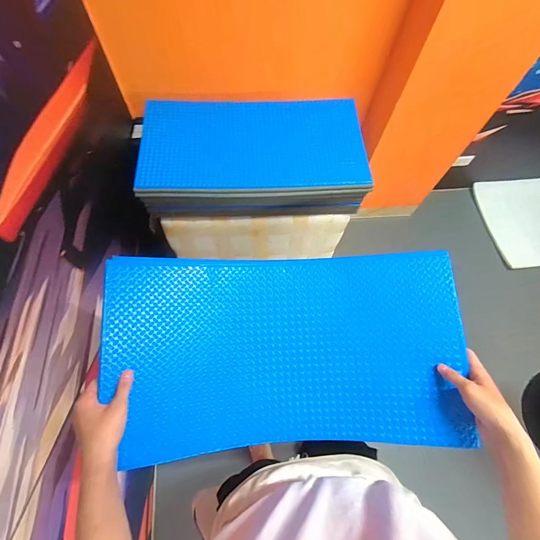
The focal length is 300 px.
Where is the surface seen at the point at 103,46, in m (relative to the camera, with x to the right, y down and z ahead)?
(-0.570, -0.762, 1.024)

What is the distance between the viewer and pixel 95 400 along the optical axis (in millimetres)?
427

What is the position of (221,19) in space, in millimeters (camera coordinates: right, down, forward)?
(-179, -924, 1106)

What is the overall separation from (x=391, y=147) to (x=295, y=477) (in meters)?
1.588

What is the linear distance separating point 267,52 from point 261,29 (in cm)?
7.7

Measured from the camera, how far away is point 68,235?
2.436 feet

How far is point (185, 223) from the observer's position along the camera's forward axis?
906 mm

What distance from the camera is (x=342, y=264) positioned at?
57.9 cm

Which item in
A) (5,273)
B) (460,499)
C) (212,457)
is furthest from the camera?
(212,457)

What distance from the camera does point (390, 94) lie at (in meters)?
1.161

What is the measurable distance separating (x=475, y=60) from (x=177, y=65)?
3.739 feet

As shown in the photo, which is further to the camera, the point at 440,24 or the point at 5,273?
the point at 440,24

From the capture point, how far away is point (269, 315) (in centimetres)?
57.4

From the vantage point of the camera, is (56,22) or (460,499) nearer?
(460,499)

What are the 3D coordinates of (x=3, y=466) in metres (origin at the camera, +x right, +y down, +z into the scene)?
(-0.446, 0.329, 0.502)

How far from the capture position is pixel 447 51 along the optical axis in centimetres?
118.4

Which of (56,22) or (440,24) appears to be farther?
(440,24)

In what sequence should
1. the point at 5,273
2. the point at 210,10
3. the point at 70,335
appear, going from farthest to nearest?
the point at 210,10
the point at 70,335
the point at 5,273

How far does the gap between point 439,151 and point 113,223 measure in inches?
57.85

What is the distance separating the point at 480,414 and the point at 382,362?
15.1cm

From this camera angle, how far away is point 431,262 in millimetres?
542

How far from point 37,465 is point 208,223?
2.214ft

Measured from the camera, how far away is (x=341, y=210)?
2.995ft
